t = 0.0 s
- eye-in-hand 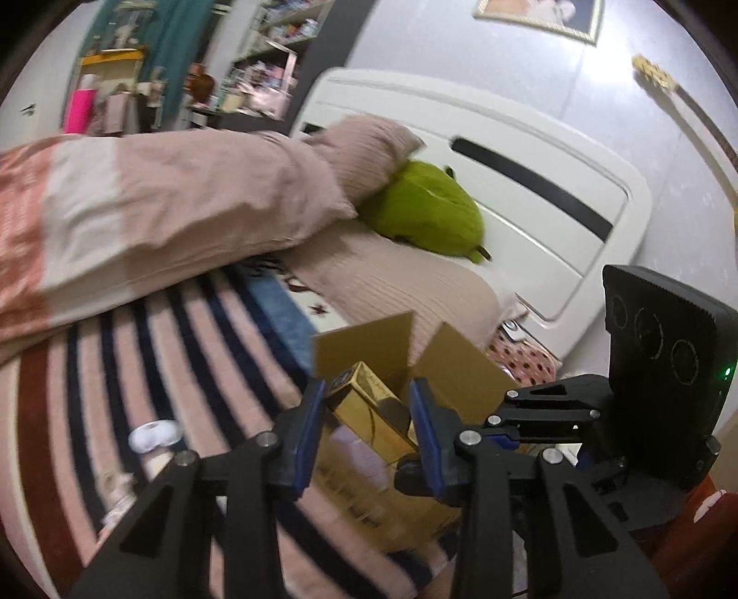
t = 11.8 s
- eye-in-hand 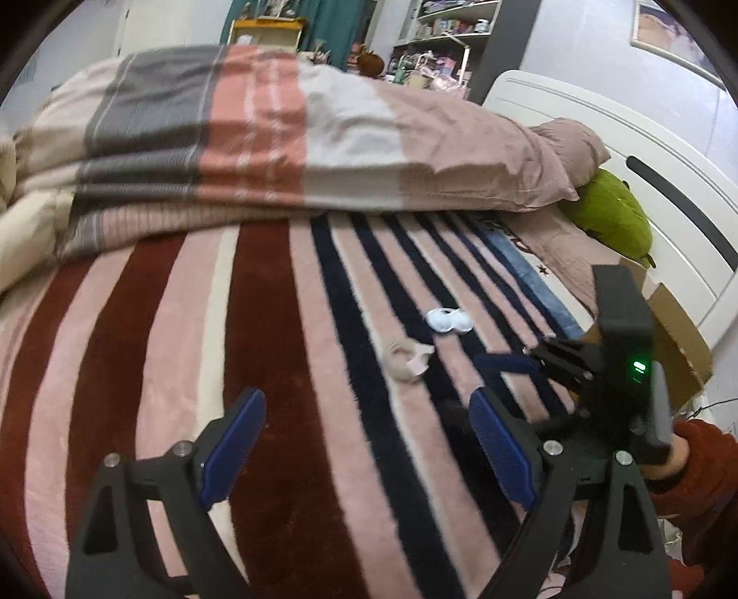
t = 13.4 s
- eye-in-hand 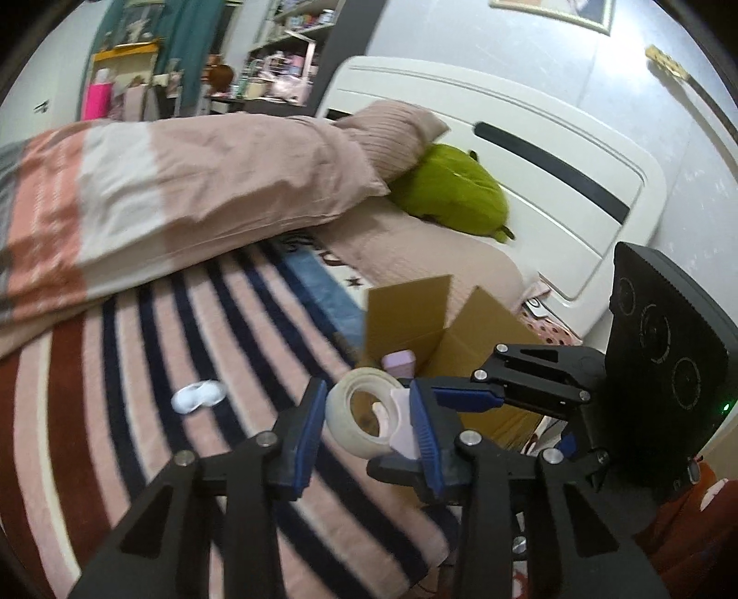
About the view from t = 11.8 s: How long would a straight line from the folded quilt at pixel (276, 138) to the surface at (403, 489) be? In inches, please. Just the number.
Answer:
17.7
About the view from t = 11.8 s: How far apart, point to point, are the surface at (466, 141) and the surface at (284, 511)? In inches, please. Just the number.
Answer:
24.0
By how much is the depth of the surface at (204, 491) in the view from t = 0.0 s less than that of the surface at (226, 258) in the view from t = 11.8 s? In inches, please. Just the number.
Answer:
9.8
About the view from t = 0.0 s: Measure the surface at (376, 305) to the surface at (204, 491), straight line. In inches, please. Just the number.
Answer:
17.6
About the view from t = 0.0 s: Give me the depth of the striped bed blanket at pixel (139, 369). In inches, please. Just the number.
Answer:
11.5
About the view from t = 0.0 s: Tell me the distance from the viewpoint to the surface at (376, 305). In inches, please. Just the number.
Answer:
19.7
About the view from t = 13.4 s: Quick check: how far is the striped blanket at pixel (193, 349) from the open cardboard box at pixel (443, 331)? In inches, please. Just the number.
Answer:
13.3
